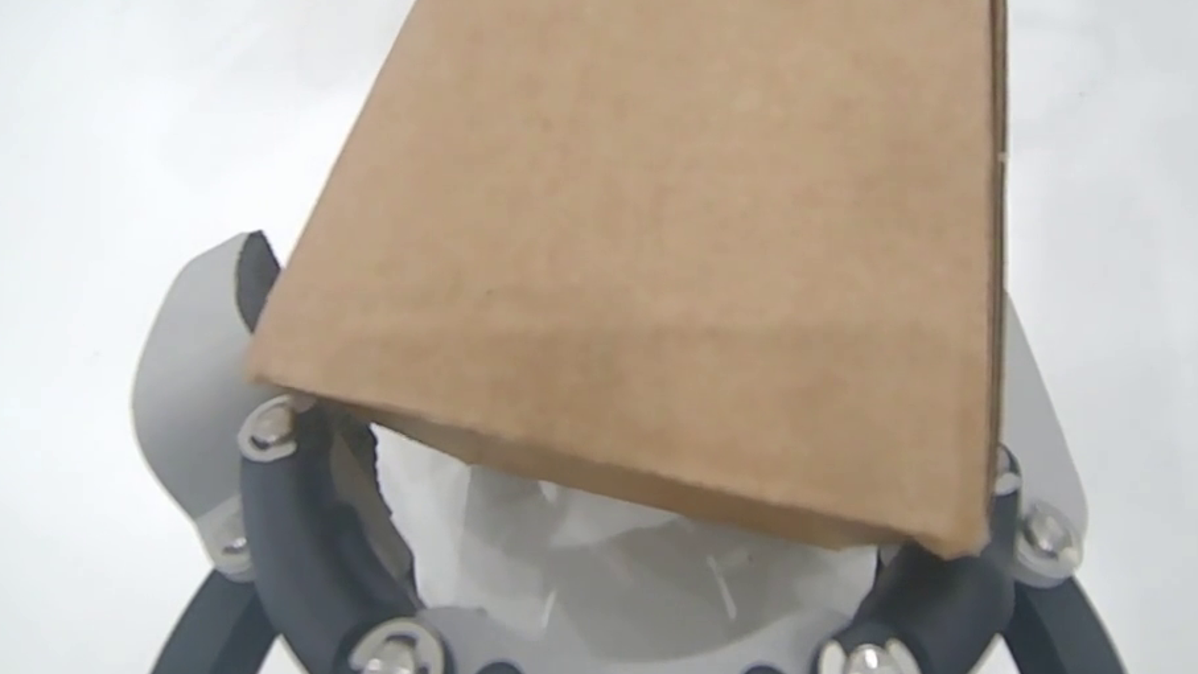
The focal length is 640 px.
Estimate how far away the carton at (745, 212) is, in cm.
8.2
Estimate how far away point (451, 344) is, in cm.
7.4
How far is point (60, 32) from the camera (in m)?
0.225
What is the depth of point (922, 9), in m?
0.087
